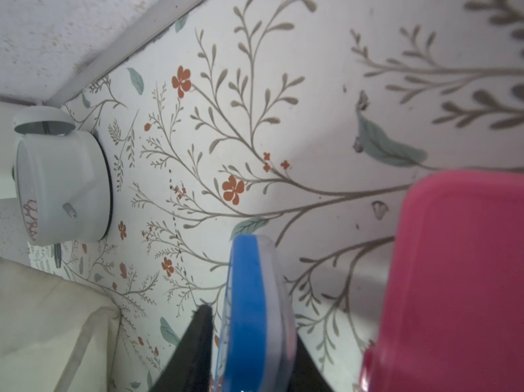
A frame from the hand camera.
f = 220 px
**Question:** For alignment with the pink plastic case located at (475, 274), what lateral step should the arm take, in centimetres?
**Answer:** 6.8 centimeters right.

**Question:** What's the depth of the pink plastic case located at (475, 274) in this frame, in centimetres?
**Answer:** 6.4 centimeters.

